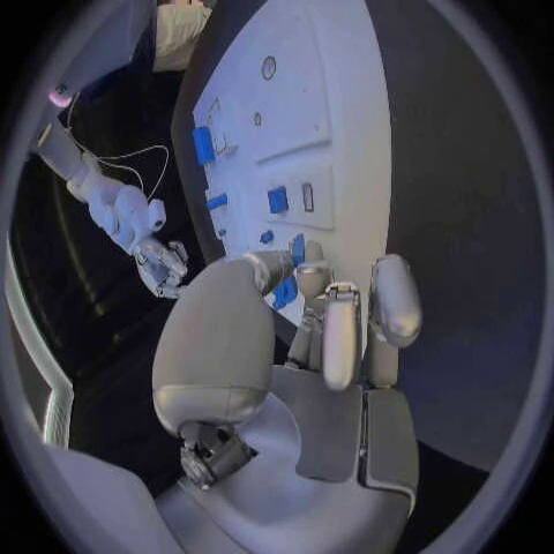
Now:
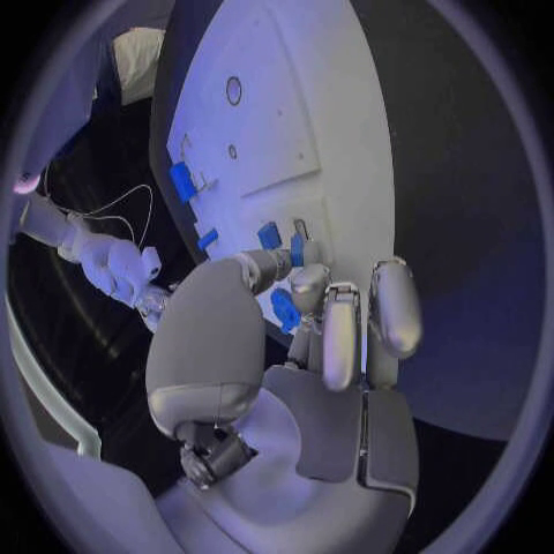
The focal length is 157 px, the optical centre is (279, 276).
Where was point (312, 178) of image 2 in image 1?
[323, 149]
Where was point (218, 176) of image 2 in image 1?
[239, 142]
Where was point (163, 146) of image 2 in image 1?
[189, 110]
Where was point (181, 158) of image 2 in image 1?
[206, 121]
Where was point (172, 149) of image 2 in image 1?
[198, 113]
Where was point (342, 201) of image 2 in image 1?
[347, 171]
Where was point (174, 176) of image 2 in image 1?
[196, 138]
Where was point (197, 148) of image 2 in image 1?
[225, 113]
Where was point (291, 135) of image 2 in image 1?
[311, 109]
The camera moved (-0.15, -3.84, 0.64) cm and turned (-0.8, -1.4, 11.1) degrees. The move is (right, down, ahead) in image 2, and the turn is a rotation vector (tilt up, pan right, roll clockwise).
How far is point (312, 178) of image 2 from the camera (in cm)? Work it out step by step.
In image 1: (323, 149)
Lens distortion: too large to triangulate
Depth by eye ≈ 11.2 cm
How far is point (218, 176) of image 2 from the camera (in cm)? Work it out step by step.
In image 1: (239, 142)
Lens distortion: too large to triangulate
Depth by eye ≈ 18.4 cm
